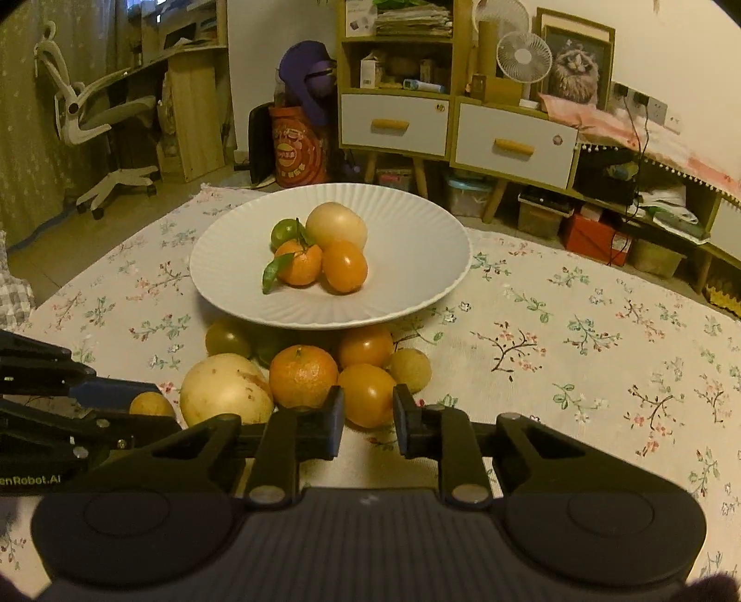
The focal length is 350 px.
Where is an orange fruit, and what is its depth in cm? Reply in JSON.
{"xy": [367, 394], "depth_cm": 16.4}
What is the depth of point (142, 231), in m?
0.355
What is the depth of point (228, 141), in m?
1.659
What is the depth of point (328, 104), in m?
1.116
